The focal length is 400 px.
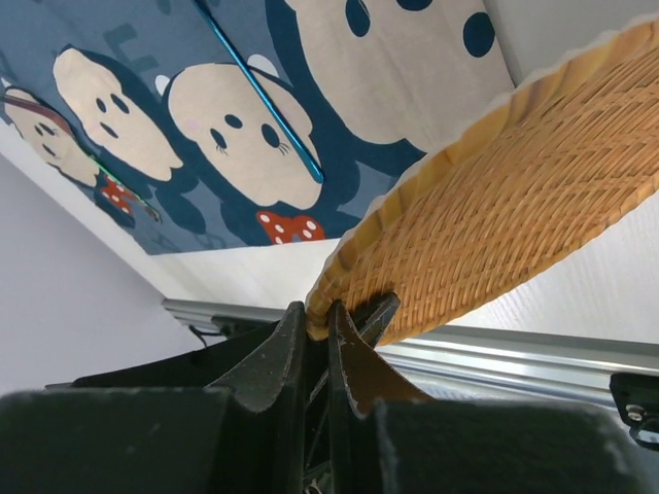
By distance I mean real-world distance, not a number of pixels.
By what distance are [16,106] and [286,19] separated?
0.419m

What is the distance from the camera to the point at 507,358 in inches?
14.27

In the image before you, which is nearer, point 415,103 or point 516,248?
point 516,248

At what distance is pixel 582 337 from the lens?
294 millimetres

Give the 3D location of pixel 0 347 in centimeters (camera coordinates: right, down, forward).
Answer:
(-56.0, 16.5, 67.8)

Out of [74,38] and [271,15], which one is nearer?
[271,15]

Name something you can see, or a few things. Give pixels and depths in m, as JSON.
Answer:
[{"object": "thin teal stick", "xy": [263, 98], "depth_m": 0.263}]

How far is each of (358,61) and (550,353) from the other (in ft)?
0.894

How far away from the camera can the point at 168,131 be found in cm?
34.7

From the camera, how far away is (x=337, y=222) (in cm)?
32.7

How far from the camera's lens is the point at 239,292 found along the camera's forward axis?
1.889 ft

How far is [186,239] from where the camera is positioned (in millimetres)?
515

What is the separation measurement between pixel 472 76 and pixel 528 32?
29mm

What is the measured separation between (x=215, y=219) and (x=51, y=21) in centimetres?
21.1

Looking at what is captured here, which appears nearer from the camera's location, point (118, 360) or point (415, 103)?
point (415, 103)

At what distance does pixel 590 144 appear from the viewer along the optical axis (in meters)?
0.139

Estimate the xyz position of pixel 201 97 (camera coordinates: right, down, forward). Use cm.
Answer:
(-9.3, -11.2, 29.3)

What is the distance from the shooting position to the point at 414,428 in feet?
0.105
